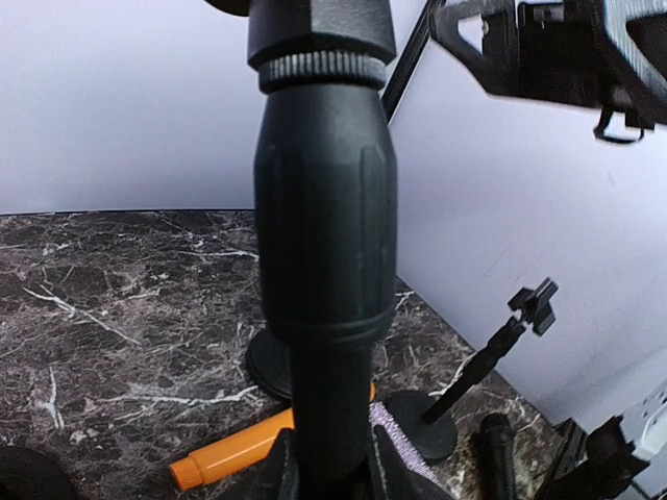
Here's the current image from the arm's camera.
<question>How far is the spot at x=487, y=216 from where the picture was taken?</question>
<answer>65 centimetres</answer>
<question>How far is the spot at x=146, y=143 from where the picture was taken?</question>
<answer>52 centimetres</answer>
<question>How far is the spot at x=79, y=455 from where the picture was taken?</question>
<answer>22 centimetres</answer>
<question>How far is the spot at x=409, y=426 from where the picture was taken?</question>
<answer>38 centimetres</answer>
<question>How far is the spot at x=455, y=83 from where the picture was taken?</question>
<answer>68 centimetres</answer>
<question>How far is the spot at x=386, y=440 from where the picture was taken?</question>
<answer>8 centimetres</answer>
